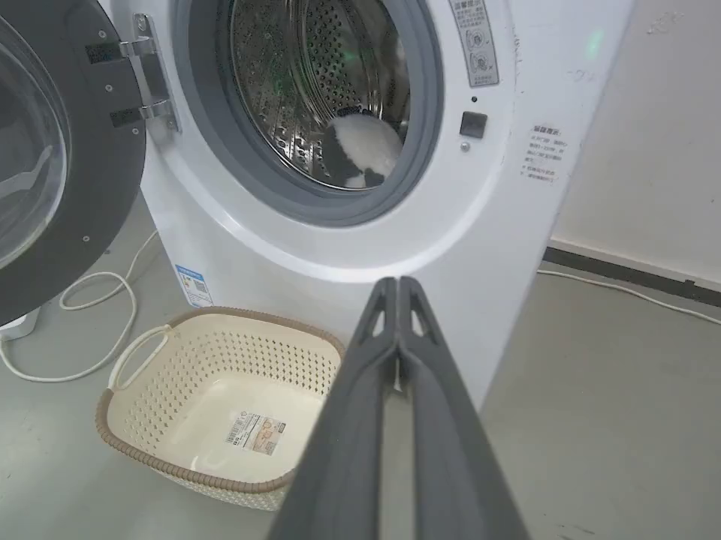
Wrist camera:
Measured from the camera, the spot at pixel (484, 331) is 17.9 in away.
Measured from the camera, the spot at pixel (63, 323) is 31.6 in away.
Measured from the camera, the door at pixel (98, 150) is 17.8 in away.
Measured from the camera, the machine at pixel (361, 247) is 19.4 in away.
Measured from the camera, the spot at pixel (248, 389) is 26.1 in away.
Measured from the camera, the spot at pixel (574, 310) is 31.8 in away.
